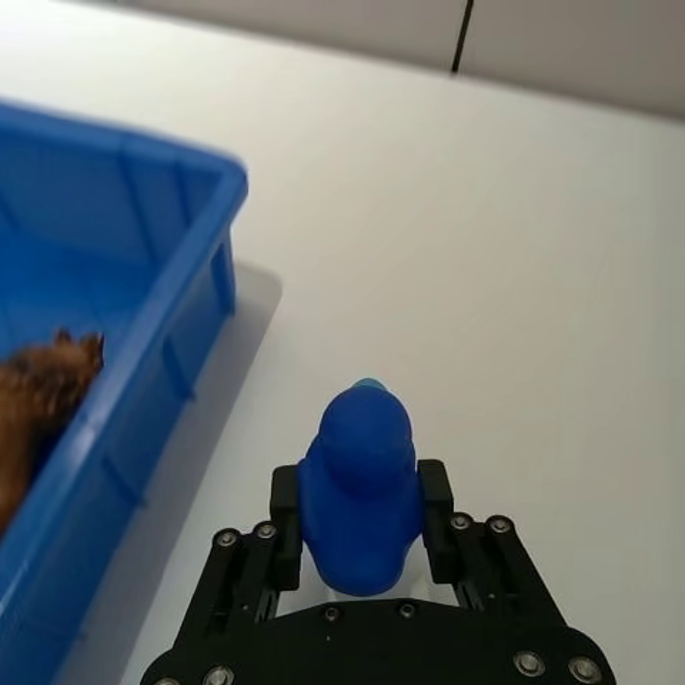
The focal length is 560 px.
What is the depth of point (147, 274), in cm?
27.3
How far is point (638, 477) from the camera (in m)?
0.238
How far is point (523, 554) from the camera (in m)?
0.139
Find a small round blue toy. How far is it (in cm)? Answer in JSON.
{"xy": [356, 471], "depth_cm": 14.8}
